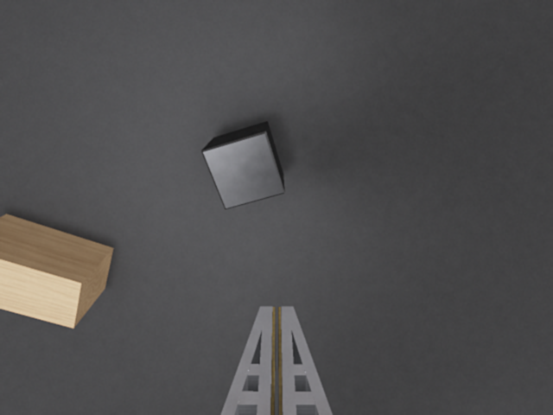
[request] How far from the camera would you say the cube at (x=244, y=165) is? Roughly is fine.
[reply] 6 in
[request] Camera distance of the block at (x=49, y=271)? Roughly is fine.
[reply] 7 in
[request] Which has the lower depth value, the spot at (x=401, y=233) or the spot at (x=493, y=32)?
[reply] the spot at (x=493, y=32)
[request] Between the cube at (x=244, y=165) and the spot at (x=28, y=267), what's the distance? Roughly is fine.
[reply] 5 in
